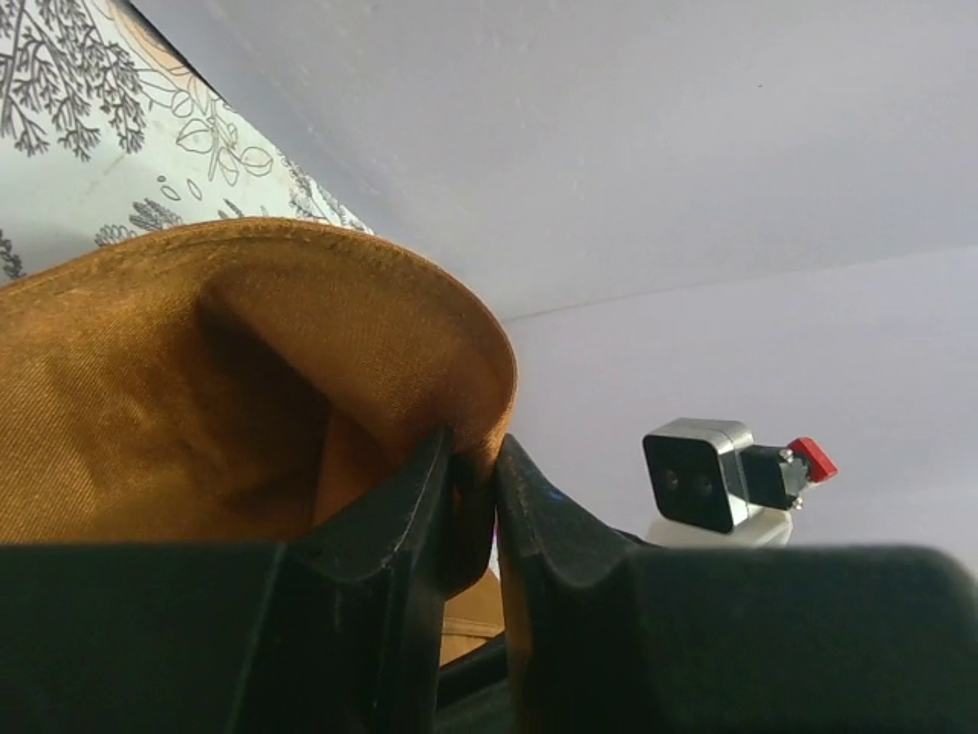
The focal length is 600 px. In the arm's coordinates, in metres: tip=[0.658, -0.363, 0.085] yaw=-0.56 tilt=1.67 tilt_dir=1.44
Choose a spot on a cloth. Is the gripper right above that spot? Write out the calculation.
Cloth: pixel (219, 381)
Spot straight below the gripper: (338, 471)
Gap right in the picture ~ -0.035 m
Gap up in the picture ~ -0.011 m (as if seen from straight overhead; perspective puts the point's pixel above the landing spot)
Picture right, in the arm's axes = (cos(yaw), sin(yaw)) = (cos(-0.56), sin(-0.56)) = (0.847, -0.531)
Picture up, in the arm's axes = (-sin(yaw), cos(yaw)) = (0.531, 0.847)
Move = gap right * picture right + gap up * picture up = -0.035 * (0.847, -0.531) + (-0.011) * (0.531, 0.847) = (-0.035, 0.009) m
Goal = tip + move = (0.658, -0.363) + (-0.035, 0.009) = (0.623, -0.354) m
Length of the move = sqrt((-0.035)**2 + 0.009**2) = 0.036 m
Lined up (within 0.02 m)? 0.036 >= 0.02, so no
